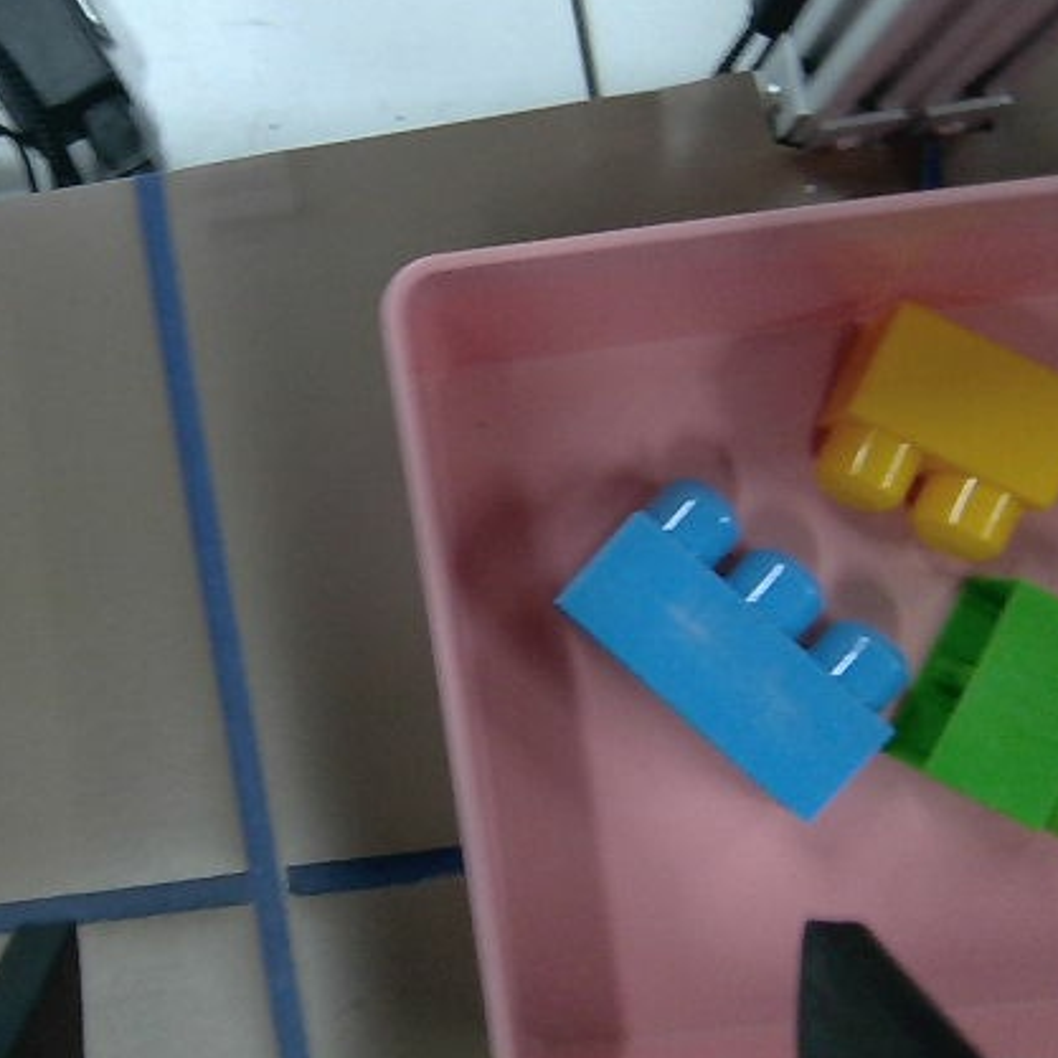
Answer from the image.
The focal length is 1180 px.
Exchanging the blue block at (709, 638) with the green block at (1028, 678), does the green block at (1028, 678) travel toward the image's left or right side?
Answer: left
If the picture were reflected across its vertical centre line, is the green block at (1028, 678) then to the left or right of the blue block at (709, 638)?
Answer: left
